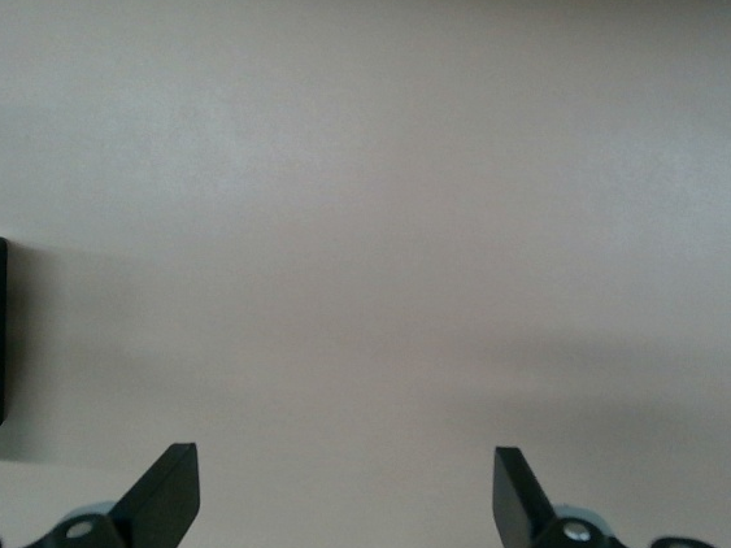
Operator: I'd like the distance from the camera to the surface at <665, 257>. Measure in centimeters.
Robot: 51.6 cm
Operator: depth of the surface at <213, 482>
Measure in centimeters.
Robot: 58.2 cm
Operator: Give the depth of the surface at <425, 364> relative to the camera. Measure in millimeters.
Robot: 548 mm
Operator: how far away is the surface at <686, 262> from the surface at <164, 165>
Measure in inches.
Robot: 22.3 in
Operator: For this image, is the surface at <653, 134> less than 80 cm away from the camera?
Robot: yep
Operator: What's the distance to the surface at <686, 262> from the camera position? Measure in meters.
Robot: 0.515 m
